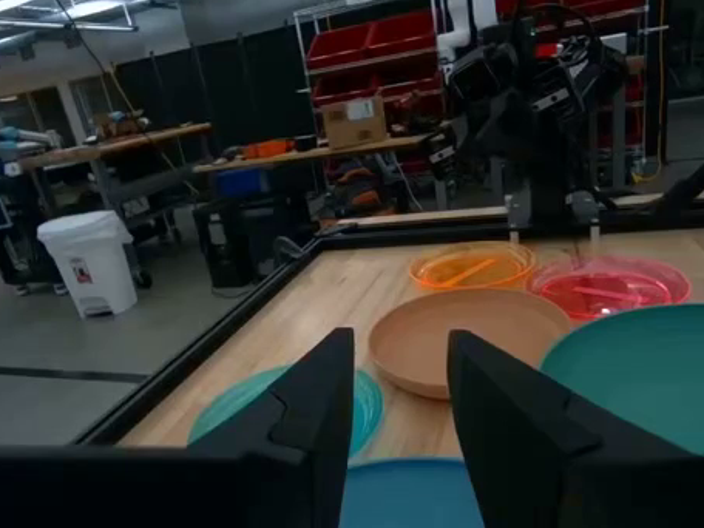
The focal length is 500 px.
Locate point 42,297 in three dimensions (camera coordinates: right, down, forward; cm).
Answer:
(-245.0, 26.3, 398.2)

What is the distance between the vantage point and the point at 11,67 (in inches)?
192.76

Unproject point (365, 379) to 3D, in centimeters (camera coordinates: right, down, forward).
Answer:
(1.2, 10.4, 45.2)

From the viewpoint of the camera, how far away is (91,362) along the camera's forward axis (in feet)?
8.881

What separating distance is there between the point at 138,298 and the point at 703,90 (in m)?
5.142

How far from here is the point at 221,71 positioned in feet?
12.531

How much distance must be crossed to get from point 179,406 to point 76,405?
7.295ft

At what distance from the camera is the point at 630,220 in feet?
2.281

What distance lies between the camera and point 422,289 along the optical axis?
2.070 ft

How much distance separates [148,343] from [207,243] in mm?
814

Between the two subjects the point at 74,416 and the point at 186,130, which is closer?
the point at 74,416

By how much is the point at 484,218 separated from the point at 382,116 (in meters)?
2.335

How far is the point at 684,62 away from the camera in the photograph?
4453 millimetres

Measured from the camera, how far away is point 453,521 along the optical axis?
289mm

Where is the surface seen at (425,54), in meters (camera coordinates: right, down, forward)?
(0.448, -1.278, 3.053)

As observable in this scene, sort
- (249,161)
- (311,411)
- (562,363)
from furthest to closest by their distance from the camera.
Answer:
1. (249,161)
2. (562,363)
3. (311,411)

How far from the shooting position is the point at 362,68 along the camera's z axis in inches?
125.93

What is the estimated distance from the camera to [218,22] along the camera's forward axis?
4.437 m

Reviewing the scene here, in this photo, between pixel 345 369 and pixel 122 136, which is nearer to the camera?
pixel 345 369

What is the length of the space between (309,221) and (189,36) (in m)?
2.471

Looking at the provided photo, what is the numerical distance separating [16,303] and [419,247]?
416.8cm

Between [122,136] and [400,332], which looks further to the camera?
[122,136]

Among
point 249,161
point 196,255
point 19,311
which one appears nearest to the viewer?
point 249,161
